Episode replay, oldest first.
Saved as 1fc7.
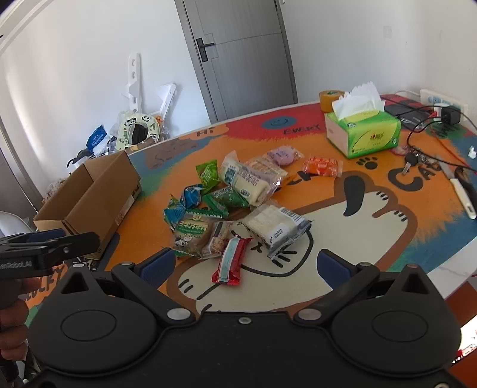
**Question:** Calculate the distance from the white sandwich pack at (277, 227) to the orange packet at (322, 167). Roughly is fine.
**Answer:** 6 inches

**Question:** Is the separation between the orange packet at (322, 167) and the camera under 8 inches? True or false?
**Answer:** false

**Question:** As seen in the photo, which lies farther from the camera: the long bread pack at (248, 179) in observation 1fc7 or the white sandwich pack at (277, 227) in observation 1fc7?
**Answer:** the long bread pack

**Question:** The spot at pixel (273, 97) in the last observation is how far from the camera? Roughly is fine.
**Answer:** 77 inches

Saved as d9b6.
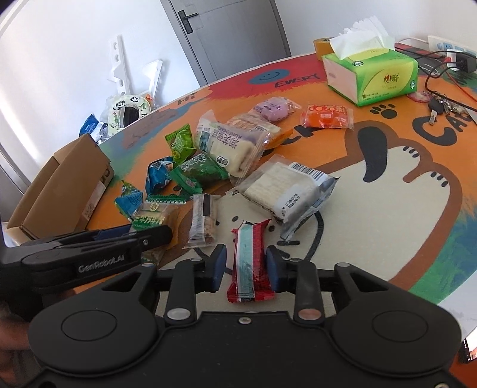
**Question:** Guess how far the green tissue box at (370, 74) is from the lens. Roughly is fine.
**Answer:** 9 inches

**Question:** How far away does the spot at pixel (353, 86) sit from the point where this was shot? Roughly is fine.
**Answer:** 10 inches

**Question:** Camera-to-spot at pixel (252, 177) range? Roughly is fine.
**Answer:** 8 inches

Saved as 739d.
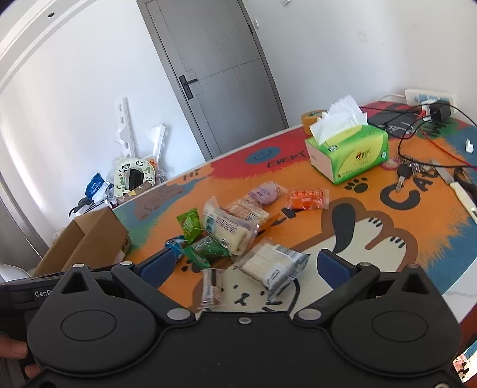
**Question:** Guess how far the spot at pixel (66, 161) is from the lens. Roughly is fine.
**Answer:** 69 inches

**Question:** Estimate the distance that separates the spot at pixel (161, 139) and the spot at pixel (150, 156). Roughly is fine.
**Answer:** 9 inches

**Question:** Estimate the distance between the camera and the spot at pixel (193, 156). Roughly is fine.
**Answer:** 80 inches

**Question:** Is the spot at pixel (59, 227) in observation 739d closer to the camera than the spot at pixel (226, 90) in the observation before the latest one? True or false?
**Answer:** false

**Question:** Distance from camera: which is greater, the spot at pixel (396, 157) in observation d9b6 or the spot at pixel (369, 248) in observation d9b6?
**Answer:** the spot at pixel (396, 157) in observation d9b6

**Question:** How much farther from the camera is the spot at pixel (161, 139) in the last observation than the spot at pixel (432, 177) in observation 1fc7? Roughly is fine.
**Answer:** 58 inches

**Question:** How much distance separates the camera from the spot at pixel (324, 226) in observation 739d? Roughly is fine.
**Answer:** 12 inches

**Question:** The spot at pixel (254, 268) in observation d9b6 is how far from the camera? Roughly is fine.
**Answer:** 5 inches

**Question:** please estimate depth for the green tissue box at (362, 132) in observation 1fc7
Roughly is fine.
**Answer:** 13 inches

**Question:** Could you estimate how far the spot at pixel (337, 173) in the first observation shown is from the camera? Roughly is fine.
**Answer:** 13 inches

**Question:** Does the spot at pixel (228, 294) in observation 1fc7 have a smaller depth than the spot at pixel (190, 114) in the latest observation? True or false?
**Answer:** true

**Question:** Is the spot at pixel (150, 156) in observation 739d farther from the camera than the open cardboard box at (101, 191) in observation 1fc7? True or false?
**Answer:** true

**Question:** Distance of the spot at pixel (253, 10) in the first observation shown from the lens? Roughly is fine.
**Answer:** 57 inches

